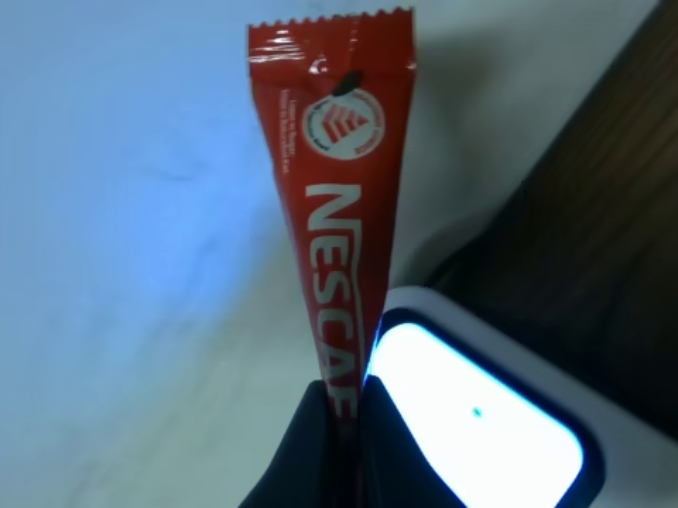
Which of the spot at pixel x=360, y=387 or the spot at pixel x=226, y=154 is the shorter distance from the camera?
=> spot at pixel x=360, y=387
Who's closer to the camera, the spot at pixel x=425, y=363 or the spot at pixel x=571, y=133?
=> spot at pixel x=425, y=363
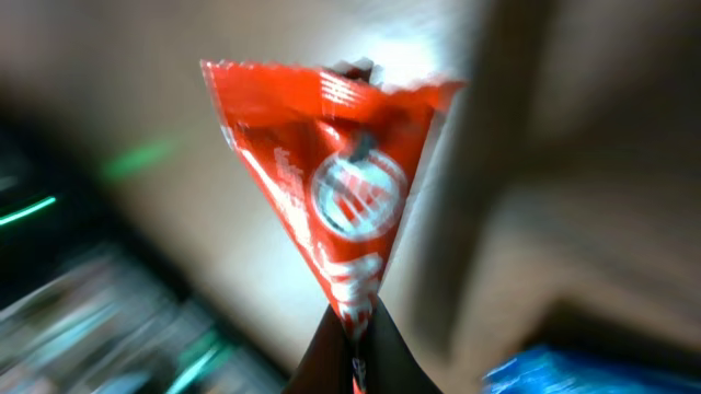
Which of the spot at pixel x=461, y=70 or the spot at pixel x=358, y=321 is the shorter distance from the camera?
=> spot at pixel x=358, y=321
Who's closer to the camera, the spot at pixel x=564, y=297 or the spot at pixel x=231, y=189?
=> spot at pixel x=564, y=297
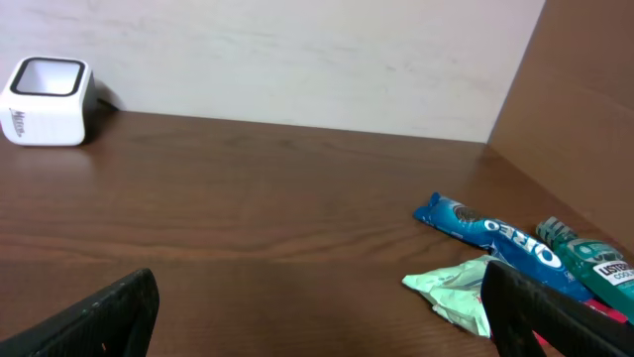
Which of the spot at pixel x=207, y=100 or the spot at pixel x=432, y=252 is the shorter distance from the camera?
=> spot at pixel x=432, y=252
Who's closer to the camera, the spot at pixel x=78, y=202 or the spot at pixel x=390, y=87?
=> spot at pixel x=78, y=202
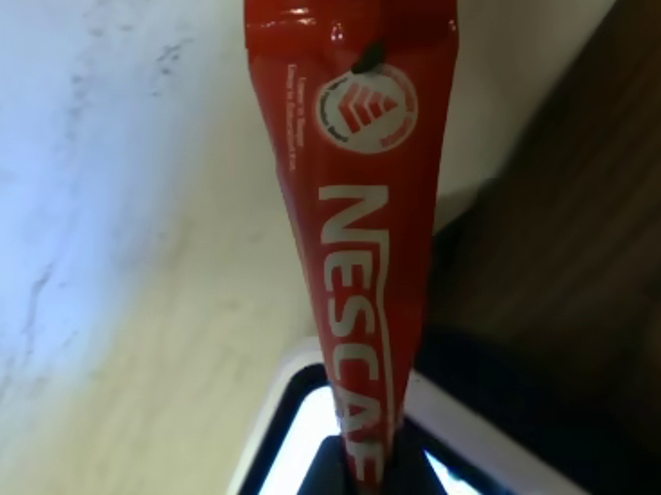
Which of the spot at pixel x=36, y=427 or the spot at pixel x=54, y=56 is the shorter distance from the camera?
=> spot at pixel x=54, y=56
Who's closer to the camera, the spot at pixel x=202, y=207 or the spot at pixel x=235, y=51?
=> spot at pixel x=235, y=51
